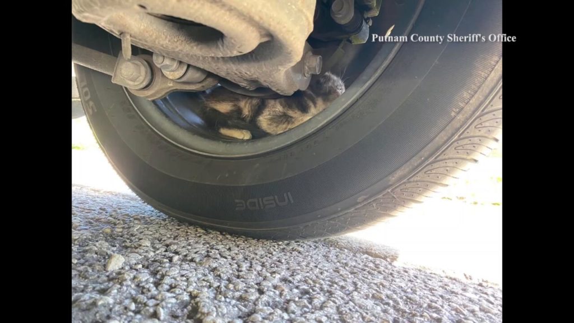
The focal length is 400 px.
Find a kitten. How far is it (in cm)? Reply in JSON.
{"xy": [269, 110], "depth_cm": 63.2}
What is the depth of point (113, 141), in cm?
63.7
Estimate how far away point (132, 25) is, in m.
0.36
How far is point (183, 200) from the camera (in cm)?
59.3
